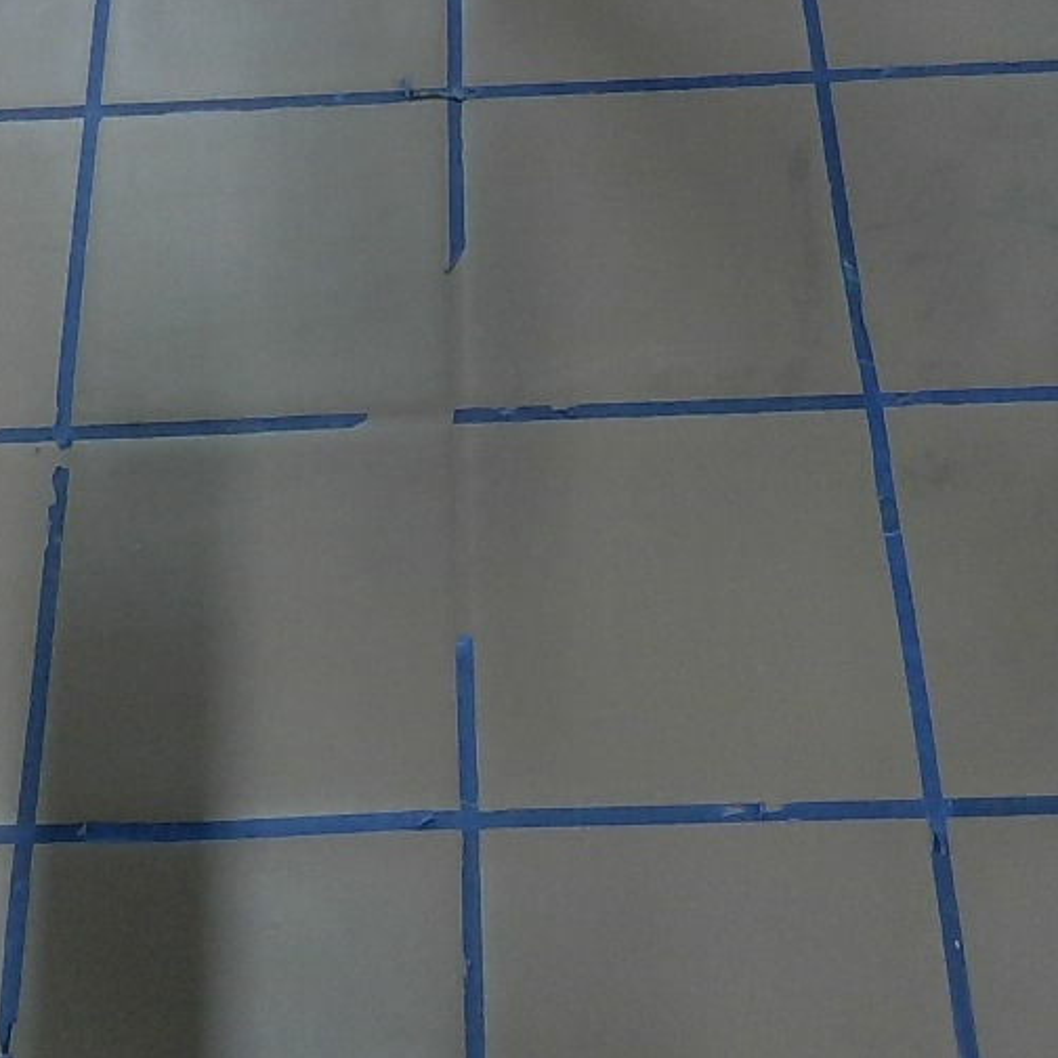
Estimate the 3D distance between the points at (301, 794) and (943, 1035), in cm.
34.8
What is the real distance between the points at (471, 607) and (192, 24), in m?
0.467
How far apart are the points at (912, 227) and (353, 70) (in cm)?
38.0
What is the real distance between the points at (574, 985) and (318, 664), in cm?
21.9
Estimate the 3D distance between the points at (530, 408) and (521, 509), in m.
0.064
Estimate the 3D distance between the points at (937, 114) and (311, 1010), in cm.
66.7
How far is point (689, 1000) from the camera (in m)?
0.742
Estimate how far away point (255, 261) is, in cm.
93.9
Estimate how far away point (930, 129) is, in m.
0.948
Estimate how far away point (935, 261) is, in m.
0.909
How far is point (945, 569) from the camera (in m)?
0.829
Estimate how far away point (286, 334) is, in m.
0.913
